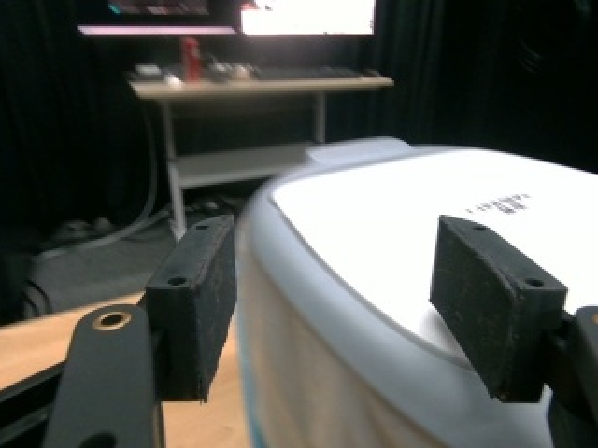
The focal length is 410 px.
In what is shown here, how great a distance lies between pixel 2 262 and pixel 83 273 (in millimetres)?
370

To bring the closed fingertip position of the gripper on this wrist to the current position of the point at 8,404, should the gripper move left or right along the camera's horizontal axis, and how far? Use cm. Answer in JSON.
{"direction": "left", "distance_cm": 5.2}

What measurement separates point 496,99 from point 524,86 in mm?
107

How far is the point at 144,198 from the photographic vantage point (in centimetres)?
196.3

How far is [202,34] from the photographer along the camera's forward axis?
1.658m

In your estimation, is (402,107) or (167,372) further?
(402,107)

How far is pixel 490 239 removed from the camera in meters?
0.088

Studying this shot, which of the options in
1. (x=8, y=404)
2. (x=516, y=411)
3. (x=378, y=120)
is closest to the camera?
(x=8, y=404)

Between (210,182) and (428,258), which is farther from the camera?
(210,182)

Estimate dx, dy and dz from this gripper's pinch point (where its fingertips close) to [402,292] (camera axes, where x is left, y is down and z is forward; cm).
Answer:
(-2.2, 1.3, 0.8)

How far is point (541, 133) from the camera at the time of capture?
4.571ft

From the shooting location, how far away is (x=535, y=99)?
1.385 meters

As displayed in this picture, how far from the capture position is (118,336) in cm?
6.2

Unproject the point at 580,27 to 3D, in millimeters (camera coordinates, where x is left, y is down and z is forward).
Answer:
(-859, -602, 1237)

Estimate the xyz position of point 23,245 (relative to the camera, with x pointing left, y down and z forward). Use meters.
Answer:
(1.066, 0.084, 1.549)

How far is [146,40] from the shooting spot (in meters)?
1.668

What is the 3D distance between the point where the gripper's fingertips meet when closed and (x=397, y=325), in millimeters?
27

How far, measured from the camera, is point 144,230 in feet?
6.410

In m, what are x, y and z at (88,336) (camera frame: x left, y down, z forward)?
(0.032, 0.017, 0.062)

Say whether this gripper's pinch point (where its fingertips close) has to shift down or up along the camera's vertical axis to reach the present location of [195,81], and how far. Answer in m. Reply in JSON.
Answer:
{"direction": "up", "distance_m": 0.518}

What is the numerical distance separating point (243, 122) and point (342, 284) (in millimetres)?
1870

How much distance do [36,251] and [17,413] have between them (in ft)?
6.524

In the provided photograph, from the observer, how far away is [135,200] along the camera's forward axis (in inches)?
77.04

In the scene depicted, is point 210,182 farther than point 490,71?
Yes

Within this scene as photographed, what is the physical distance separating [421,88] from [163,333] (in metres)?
2.633

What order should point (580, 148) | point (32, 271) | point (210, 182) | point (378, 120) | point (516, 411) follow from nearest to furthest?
point (516, 411)
point (580, 148)
point (32, 271)
point (210, 182)
point (378, 120)

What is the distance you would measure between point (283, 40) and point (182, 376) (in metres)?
2.030
